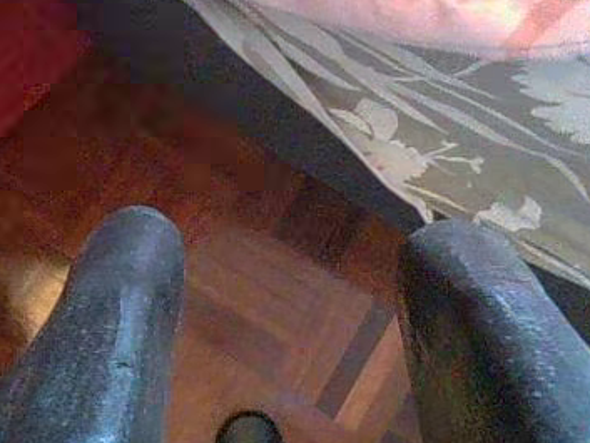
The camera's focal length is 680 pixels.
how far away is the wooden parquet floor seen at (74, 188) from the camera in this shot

66.7 centimeters or so.

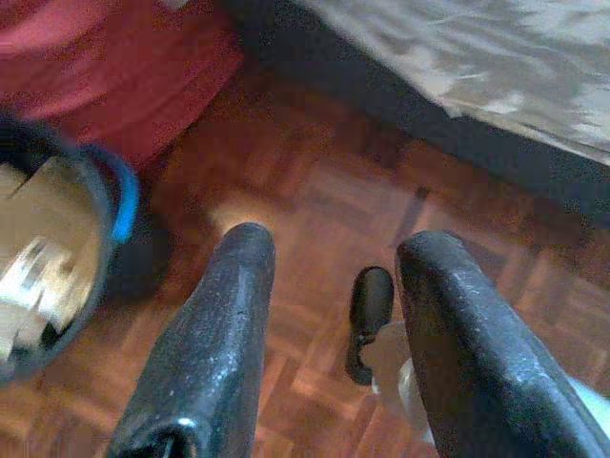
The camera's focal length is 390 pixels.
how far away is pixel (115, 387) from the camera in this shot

67.8 centimeters or so.

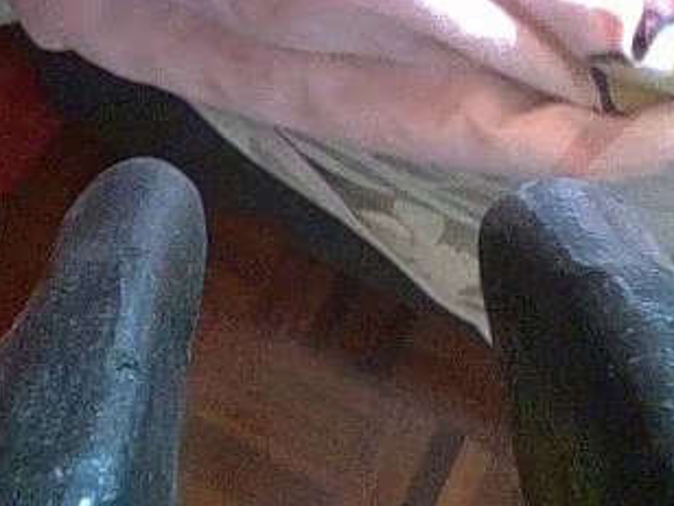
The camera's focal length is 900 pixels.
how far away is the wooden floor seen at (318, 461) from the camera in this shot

69.3 centimeters or so.

